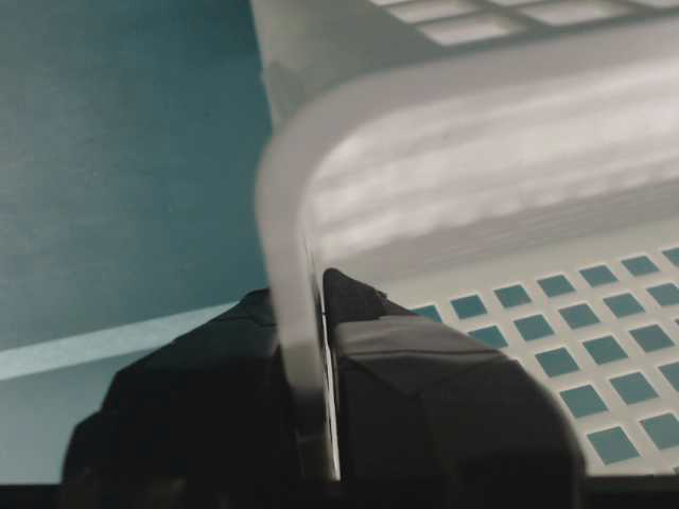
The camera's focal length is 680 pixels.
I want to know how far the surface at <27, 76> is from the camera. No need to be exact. 20 centimetres.
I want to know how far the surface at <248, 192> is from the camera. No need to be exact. 23 centimetres.
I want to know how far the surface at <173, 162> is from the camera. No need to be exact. 22 centimetres.
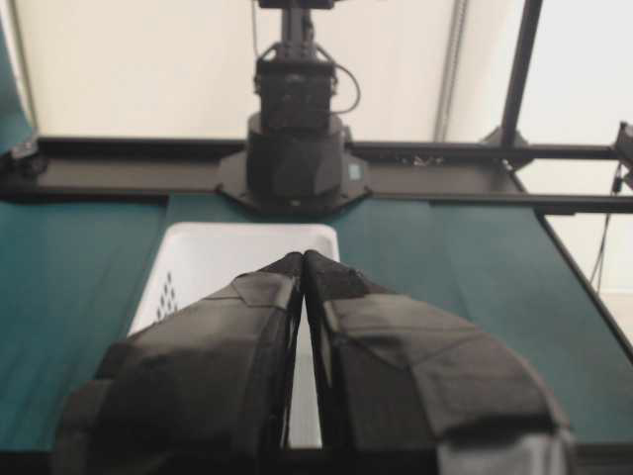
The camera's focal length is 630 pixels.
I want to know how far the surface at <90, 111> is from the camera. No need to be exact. 147 centimetres.
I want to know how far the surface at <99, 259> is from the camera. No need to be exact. 68 centimetres.
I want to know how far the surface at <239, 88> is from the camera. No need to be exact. 144 centimetres.
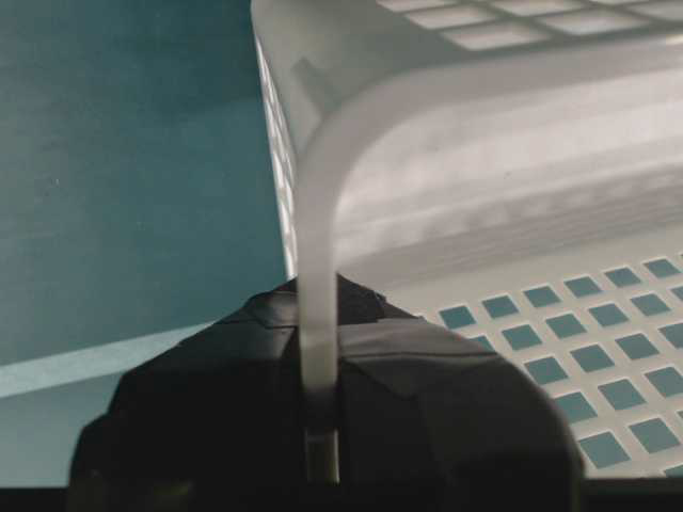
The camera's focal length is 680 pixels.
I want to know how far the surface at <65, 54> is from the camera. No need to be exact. 19 centimetres.
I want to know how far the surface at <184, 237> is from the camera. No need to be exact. 22 centimetres.
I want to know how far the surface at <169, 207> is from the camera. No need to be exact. 22 centimetres.
